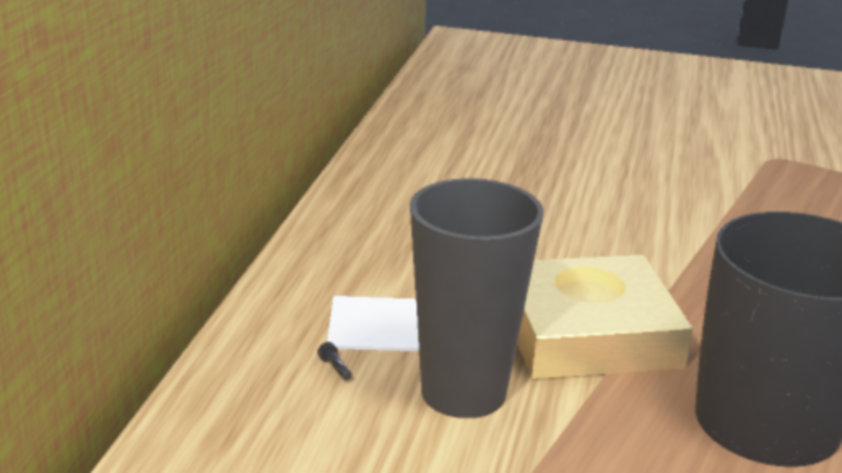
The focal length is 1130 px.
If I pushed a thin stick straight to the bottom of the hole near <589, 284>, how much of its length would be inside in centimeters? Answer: 1.0cm
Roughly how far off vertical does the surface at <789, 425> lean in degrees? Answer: 5°
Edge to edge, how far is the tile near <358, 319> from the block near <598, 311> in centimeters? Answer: 4.8cm
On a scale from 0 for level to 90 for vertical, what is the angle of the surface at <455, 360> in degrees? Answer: 85°
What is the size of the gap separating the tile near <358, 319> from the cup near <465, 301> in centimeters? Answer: 2.2cm
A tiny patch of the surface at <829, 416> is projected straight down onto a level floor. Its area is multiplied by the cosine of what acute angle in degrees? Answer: 85°
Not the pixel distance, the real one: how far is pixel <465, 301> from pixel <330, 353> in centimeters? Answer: 11.0cm
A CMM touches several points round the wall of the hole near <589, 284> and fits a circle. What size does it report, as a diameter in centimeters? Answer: 4.2cm
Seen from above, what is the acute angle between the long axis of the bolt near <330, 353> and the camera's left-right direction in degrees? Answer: 61°
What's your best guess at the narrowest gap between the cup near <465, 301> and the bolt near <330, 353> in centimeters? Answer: 3.7cm
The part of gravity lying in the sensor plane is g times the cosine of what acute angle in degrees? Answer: 28°
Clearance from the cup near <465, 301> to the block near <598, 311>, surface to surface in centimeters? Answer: 1.4cm
